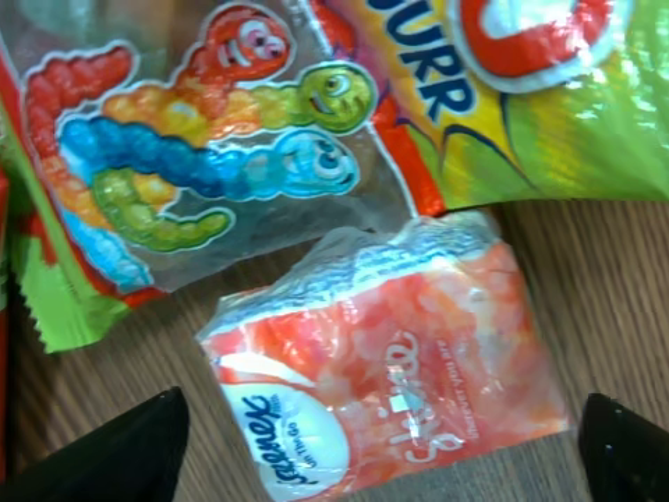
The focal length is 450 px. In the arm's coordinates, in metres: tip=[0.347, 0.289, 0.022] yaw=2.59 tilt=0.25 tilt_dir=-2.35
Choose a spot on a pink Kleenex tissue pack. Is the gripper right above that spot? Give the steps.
Pink Kleenex tissue pack: at (388, 364)
Spot straight below the gripper: (382, 415)
Gap right in the image ≈ 0.001 m
Gap up in the image ≈ 0.011 m
Image right, in the arm's axes = (cos(yaw), sin(yaw)) = (cos(2.59), sin(2.59)) = (-0.852, 0.524)
Image up, in the arm's axes = (-sin(yaw), cos(yaw)) = (-0.524, -0.852)
Move = gap right × image right + gap up × image up = 0.001 × (-0.852, 0.524) + 0.011 × (-0.524, -0.852) = (-0.007, -0.009) m
New position = tip + move = (0.347, 0.289) + (-0.007, -0.009) = (0.340, 0.280) m
Length of the move = √((-0.007)² + (-0.009)²) = 0.011 m
Lined up (within 0.02 m)? 0.011 < 0.02, so yes
